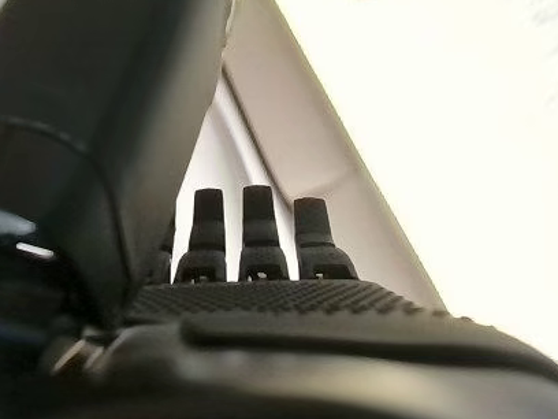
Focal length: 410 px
**Question:** Does the spot at pixel 464,6 lie beyond 800 mm of the camera?
**Answer:** No.

**Question:** Find the depth of the spot at pixel 62,56. Answer in millimeters. No need to be exact.
**Answer:** Approximately 51 mm.

**Question:** Depth of the spot at pixel 382,245 from the viewer, in millimeters? No need to be exact.
**Answer:** Approximately 540 mm.

**Question:** Is the spot at pixel 19,96 further back in the scene than the spot at pixel 456,186?
**Answer:** No.

**Question:** Checking: how far is the spot at pixel 73,78 from my camera right now, in millimeters? No need to be exact.
**Answer:** Approximately 50 mm.

